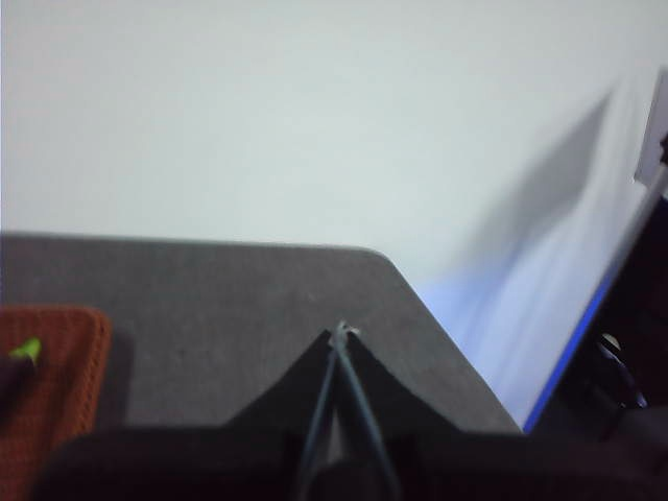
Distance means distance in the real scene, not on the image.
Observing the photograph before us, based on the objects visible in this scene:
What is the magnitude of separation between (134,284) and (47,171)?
21.0 centimetres

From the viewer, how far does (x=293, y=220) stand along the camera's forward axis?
0.821 meters

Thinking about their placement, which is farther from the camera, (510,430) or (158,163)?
(158,163)

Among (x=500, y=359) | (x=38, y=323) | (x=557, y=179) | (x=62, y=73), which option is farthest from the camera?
(x=500, y=359)

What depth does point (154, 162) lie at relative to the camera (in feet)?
2.306

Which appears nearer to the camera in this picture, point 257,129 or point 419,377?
point 419,377

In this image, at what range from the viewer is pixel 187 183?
732 millimetres

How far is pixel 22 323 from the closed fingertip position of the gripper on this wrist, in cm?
45.8

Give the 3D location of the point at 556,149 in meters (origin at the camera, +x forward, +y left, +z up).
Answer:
(0.901, -0.408, 0.189)

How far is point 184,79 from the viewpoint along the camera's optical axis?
2.156 feet

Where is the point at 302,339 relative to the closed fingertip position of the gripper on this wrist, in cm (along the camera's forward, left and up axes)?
(48.8, 5.3, -9.4)

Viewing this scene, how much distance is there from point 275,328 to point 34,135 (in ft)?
1.371

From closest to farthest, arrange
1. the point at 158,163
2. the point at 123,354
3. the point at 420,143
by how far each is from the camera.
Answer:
the point at 123,354
the point at 158,163
the point at 420,143

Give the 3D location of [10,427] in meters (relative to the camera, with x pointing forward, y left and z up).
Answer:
(0.407, 0.288, -0.155)

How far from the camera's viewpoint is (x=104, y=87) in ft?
2.081

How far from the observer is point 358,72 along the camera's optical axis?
0.724 m

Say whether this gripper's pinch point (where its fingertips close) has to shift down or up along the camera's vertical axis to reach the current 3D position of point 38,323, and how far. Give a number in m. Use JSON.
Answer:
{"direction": "down", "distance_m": 0.048}

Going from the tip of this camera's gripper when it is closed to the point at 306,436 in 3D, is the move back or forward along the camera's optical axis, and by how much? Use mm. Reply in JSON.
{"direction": "back", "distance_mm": 56}

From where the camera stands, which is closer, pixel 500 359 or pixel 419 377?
pixel 419 377

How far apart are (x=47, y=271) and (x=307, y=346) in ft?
1.164

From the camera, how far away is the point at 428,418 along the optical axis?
84 mm

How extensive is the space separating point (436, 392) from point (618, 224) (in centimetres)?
70.4

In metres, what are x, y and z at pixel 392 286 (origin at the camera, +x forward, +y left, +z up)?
(0.826, -0.089, -0.066)

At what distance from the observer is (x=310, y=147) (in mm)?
761

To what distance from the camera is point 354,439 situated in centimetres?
9.8

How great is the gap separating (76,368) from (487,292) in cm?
81.3

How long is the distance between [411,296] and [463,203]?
0.224 metres
